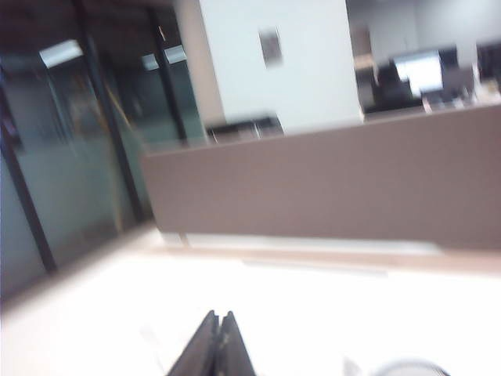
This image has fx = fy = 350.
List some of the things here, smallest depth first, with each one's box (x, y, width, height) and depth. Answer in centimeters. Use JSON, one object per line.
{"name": "brown desk partition", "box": [142, 105, 359, 143], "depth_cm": 78.5}
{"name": "black office chair", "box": [364, 63, 59, 51], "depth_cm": 307.5}
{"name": "computer monitor", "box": [394, 50, 49, 48], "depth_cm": 346.6}
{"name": "computer monitor", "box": [438, 46, 21, 26], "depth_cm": 360.1}

